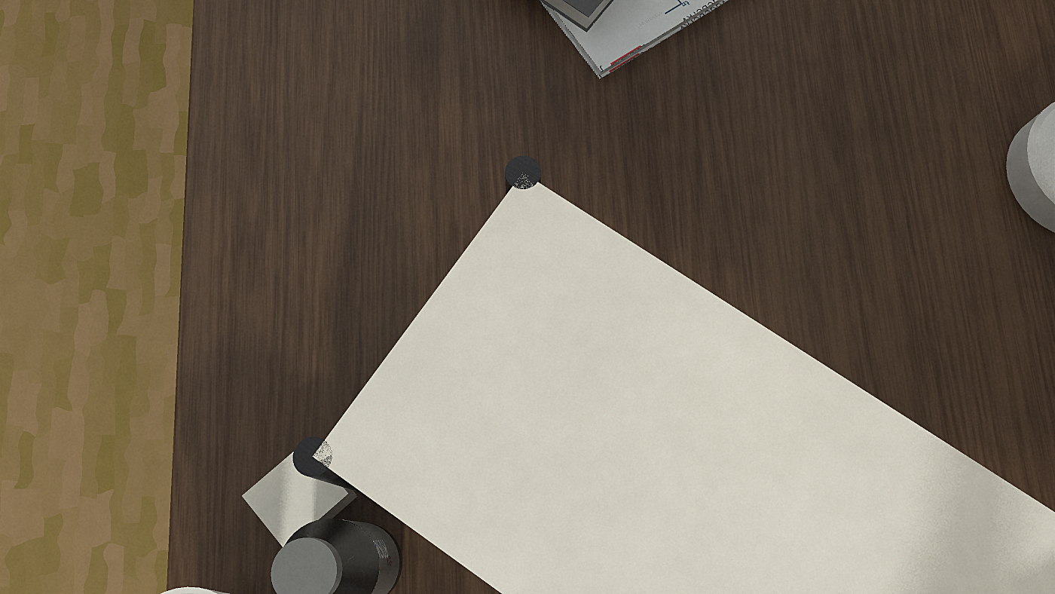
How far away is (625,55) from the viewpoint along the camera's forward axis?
64.1 centimetres

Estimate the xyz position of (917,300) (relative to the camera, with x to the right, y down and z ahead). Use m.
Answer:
(0.264, 0.002, 0.607)

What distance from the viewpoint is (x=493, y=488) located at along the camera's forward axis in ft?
1.33

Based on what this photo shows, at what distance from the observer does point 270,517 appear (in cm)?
53.6

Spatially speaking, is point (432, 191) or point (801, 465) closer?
point (801, 465)

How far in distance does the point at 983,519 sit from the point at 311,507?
0.36 m

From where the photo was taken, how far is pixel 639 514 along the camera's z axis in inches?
15.88

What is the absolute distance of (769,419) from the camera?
1.362ft

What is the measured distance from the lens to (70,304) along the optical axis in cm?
127.1

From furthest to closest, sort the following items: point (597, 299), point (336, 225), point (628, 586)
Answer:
point (336, 225) → point (597, 299) → point (628, 586)

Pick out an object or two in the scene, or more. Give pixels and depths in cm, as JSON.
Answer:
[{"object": "block", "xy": [294, 500], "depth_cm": 53.9}]

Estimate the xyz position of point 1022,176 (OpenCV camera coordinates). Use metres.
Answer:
(0.336, -0.082, 0.608)

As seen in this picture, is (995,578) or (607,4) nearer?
(995,578)

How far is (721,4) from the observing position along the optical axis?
66.5cm

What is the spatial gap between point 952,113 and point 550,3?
0.30 meters

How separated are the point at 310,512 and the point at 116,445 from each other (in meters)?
0.81

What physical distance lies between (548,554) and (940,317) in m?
0.35

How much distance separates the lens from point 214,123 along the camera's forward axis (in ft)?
2.09
